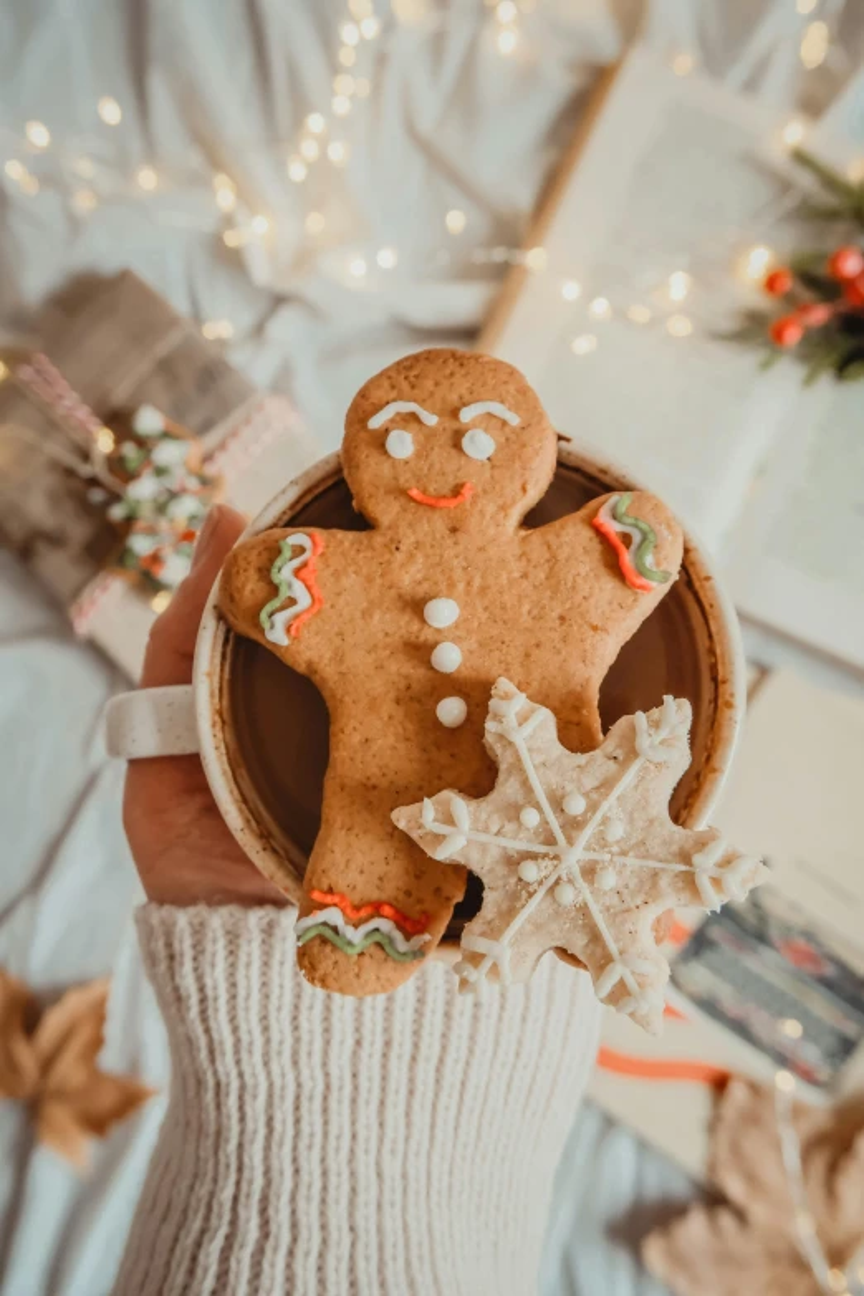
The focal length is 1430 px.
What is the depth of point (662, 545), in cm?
27.7
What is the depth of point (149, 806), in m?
0.360
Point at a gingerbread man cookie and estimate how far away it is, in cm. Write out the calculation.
Position in the image: (434, 634)
Edge pixels: (335, 987), (508, 366)
Apparent size = sqrt((508 - 335)^2 + (987 - 366)^2) = 645 px
Real size: about 12.5 cm
Depth = focal length * real size / apparent size = 1430 * 12.5 / 645 = 27.7 cm
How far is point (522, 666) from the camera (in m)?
0.274
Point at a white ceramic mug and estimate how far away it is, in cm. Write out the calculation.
Position in the image: (206, 692)
Edge pixels: (106, 727), (737, 633)
Apparent size = sqrt((737 - 106)^2 + (727 - 633)^2) = 638 px
Real size: about 13.1 cm
Depth = focal length * real size / apparent size = 1430 * 13.1 / 638 = 29.4 cm
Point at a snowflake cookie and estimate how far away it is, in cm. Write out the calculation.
Position in the image: (581, 851)
Edge pixels: (485, 742), (667, 964)
Apparent size = sqrt((667 - 485)^2 + (964 - 742)^2) = 287 px
Real size: about 5.2 cm
Depth = focal length * real size / apparent size = 1430 * 5.2 / 287 = 25.9 cm
